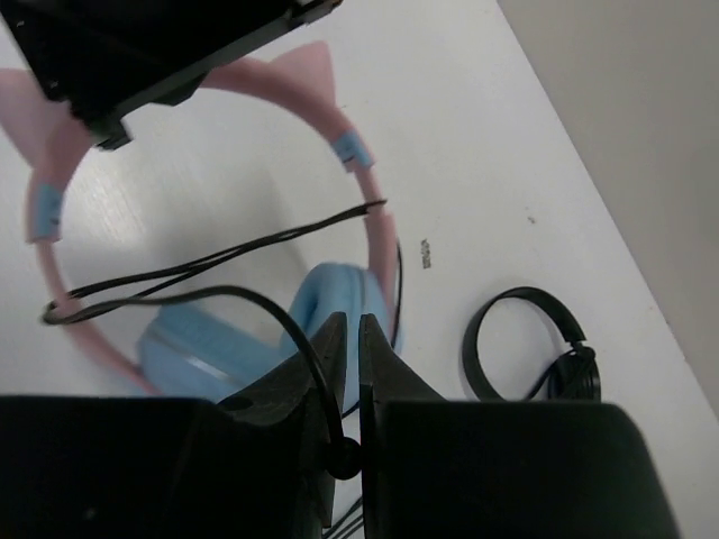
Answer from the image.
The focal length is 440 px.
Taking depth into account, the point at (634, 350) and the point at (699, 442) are sixteen centimetres apart.
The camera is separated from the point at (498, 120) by fifty-five centimetres.
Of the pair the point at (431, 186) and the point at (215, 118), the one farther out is the point at (431, 186).
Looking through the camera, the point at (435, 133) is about fifty centimetres away.
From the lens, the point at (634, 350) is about fifty-seven centimetres away.
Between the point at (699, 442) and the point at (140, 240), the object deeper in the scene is the point at (699, 442).
